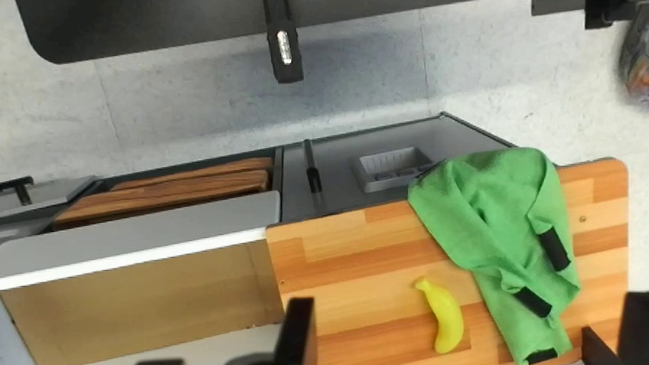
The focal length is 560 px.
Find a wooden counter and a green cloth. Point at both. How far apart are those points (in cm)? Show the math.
Wooden counter: pixel (345, 259), depth ≈ 59.6 cm
Green cloth: pixel (498, 213), depth ≈ 57.0 cm
Gap across the image ≈ 16.4 cm
Depth gap = 59.6 - 57.0 = 2.6 cm
Straight-line distance = sqrt(gap across the image^2 + depth gap^2) = sqrt(16.4^2 + 2.6^2) = 16.6 cm
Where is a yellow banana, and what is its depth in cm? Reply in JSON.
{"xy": [445, 318], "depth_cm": 61.0}
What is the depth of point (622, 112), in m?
1.169
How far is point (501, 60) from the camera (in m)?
1.100
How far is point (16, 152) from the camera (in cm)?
104.3
